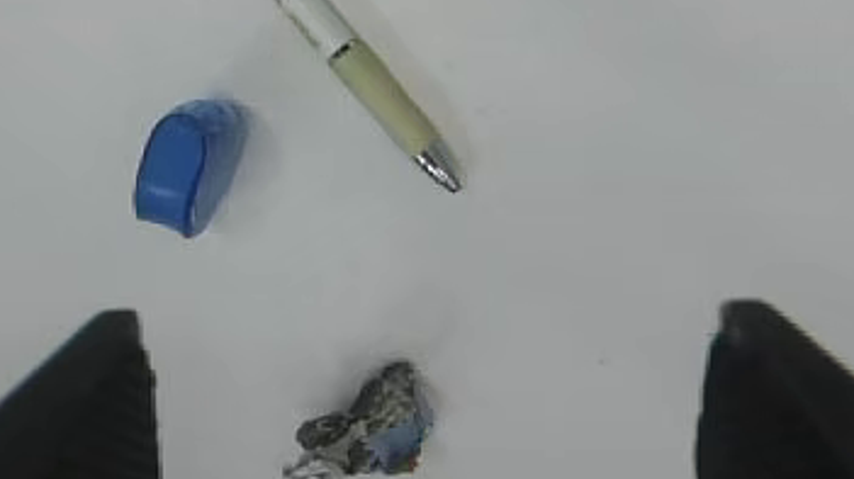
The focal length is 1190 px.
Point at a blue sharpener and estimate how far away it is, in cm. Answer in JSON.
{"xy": [193, 149], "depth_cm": 33.8}
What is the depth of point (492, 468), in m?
0.363
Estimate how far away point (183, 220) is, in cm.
34.3
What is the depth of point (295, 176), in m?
0.370
